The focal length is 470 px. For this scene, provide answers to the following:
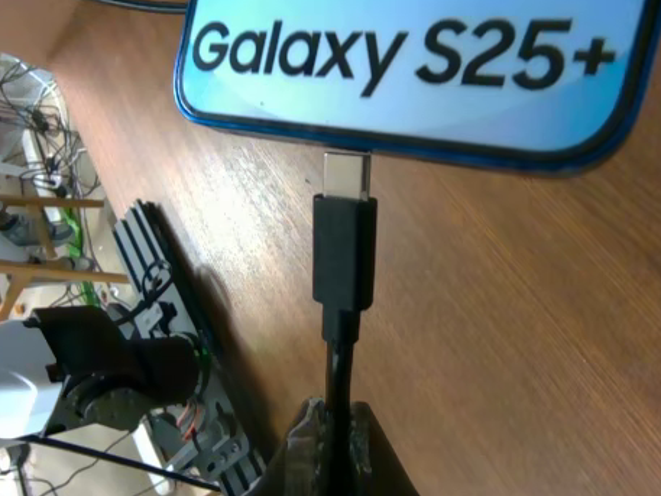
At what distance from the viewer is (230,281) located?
0.464 metres

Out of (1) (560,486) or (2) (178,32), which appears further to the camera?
(2) (178,32)

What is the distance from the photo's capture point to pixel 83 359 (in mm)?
324

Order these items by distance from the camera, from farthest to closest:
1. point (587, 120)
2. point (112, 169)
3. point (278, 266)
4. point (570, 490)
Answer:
point (112, 169) > point (278, 266) > point (570, 490) > point (587, 120)

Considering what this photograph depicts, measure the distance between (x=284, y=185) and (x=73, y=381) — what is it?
0.764 feet

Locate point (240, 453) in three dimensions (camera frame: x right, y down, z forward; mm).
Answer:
(-76, 175, 400)

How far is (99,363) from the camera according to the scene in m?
0.328

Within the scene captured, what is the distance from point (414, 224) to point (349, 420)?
0.292m

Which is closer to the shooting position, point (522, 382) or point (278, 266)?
point (522, 382)

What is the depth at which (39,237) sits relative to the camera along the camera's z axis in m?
1.806

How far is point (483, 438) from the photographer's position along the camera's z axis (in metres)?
0.323

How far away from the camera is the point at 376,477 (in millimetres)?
61

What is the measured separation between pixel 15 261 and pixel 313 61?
186.2 centimetres

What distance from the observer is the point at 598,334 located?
0.963 ft

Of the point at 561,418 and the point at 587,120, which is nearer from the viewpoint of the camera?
the point at 587,120

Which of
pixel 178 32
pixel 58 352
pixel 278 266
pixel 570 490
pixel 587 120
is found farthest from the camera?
pixel 178 32

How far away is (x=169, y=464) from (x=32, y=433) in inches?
5.52

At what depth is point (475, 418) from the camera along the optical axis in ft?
1.076

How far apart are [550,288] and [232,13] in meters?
0.292

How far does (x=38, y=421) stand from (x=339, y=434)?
30.4 cm

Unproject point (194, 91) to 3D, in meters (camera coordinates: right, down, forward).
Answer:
(-0.024, -0.028, 0.084)

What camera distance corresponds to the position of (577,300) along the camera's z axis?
0.302 meters

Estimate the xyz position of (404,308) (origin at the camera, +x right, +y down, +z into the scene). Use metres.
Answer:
(0.058, 0.047, 0.365)
